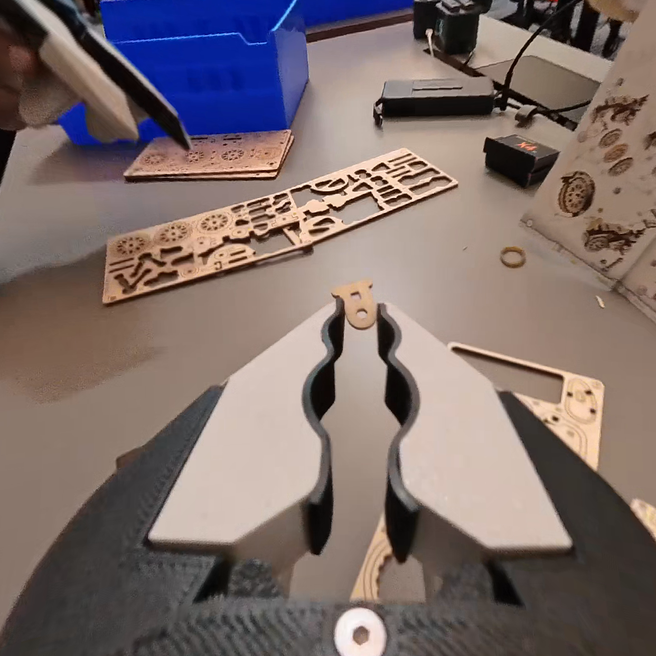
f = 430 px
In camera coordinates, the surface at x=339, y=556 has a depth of 0.19 meters.
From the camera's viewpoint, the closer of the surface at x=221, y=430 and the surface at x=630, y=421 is the surface at x=221, y=430.
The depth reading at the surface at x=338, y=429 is 0.24 meters.
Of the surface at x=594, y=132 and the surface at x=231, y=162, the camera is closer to the surface at x=594, y=132.
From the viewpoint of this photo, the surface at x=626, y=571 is 0.06 meters away.
